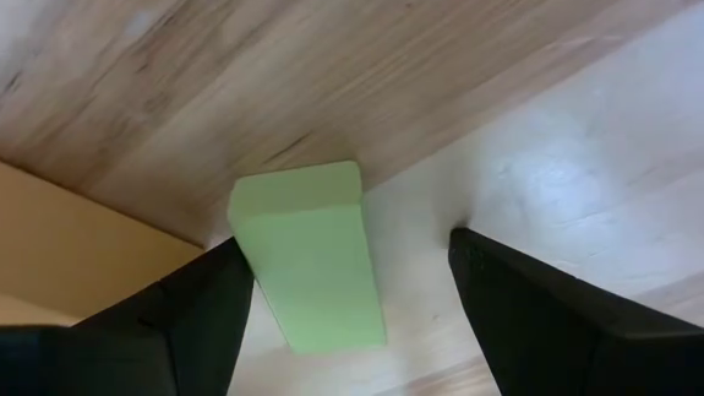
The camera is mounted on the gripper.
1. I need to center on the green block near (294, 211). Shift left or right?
Left
